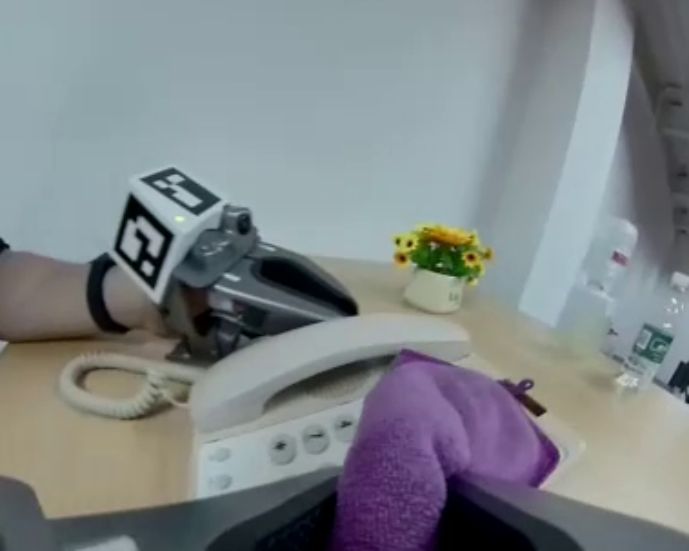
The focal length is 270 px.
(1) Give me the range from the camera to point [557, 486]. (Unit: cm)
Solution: 13.3 centimetres
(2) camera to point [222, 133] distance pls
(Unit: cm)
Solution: 70.0 centimetres
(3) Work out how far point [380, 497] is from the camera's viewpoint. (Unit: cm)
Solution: 5.9 centimetres
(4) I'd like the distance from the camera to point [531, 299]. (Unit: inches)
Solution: 40.4 inches
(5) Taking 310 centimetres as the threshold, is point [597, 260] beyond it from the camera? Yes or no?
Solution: no
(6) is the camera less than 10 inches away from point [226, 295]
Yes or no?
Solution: yes
